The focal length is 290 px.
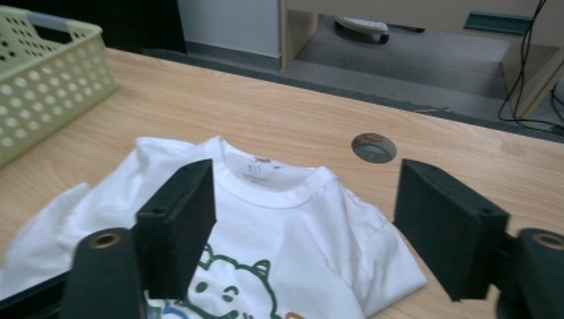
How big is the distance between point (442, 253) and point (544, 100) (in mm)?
1516

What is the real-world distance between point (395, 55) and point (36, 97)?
159.4 cm

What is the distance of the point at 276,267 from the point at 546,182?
0.280 m

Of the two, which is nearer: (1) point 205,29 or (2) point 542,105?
(2) point 542,105

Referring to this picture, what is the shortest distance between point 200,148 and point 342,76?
1.217 meters

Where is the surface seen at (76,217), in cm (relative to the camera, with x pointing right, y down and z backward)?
(-18.6, 5.3, -26.0)

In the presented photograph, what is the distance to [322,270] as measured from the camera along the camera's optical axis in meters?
0.222

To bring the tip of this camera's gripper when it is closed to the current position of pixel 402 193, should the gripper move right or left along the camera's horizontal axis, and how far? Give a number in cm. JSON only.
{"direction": "right", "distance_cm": 3.1}

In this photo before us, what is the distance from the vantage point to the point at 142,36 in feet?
4.173

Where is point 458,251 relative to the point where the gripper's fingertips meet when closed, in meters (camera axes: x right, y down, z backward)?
(0.035, 0.017, 0.041)

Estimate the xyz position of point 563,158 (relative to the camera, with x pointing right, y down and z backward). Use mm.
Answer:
(301, 0, -307)

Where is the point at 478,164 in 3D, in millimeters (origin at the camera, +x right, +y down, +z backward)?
(208, 5, -303)

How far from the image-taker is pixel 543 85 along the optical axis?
1045 millimetres

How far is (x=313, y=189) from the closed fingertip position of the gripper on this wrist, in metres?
0.155

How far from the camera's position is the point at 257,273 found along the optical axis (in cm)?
22.6

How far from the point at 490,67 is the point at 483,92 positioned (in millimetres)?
266

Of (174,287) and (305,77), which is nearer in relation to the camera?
(174,287)

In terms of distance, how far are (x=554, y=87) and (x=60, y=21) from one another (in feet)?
5.090

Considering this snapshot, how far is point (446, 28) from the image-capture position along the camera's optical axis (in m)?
1.065

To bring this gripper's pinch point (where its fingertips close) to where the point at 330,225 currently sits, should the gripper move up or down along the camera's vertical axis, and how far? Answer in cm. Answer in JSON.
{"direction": "down", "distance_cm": 4.9}

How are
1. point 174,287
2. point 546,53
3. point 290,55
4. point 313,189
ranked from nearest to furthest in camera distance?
point 174,287
point 313,189
point 546,53
point 290,55

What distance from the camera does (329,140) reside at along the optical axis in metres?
0.332

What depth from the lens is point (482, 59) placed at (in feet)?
4.938

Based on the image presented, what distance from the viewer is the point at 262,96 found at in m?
0.394

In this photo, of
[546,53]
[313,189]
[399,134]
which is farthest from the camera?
[546,53]

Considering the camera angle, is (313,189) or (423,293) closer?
(423,293)

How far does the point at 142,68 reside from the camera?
45.2 centimetres
